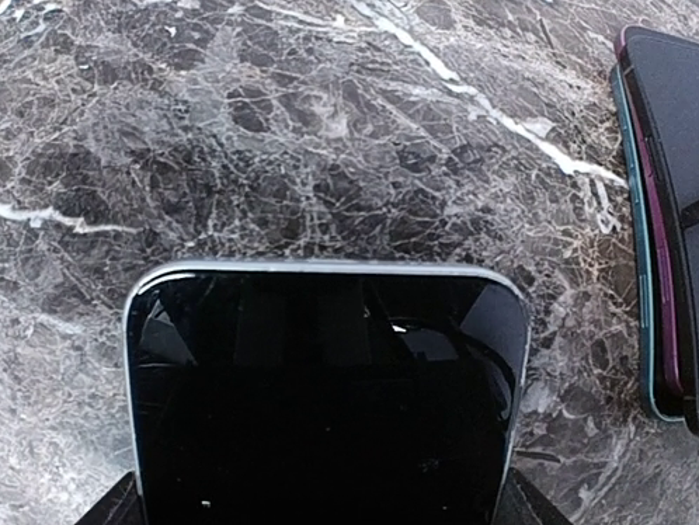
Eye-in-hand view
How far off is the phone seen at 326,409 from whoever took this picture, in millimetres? 79
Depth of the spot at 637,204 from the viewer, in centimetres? 16
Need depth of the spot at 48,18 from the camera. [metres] 0.15
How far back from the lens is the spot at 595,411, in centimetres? 14
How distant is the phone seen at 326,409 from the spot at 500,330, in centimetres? 3
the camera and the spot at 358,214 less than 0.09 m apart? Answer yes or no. No
